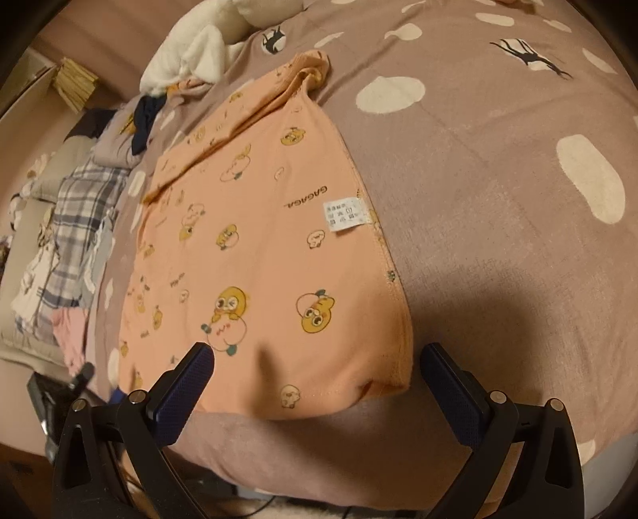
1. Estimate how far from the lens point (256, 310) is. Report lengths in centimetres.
Approximately 14.4 cm.
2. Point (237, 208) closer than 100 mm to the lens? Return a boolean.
false
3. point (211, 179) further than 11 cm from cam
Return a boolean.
true
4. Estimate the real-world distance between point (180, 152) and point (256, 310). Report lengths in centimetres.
Estimated: 33.3 cm.
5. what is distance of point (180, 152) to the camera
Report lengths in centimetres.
That's 31.6 cm.
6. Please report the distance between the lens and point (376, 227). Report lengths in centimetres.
Maybe 12.5 cm.
